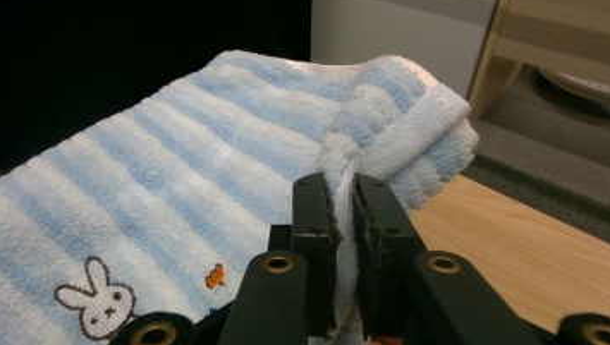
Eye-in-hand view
Which one is deeper in the image, the white hem near (411, 134) or the spot at pixel (268, 272)? Answer: white hem near (411, 134)
Give me the depth of the spot at pixel (542, 48). (Unit: millimetres) Answer: 1111
The spot at pixel (504, 145): more than 3000 millimeters from the lens or not? Answer yes or no. Answer: no
Along the camera's optical axis, how much farther is the spot at pixel (219, 182) than the spot at pixel (432, 323)? (Unit: millimetres) Answer: 82
From the camera's point of view, is the spot at pixel (133, 199) or the spot at pixel (246, 256) farther away? Answer: spot at pixel (133, 199)
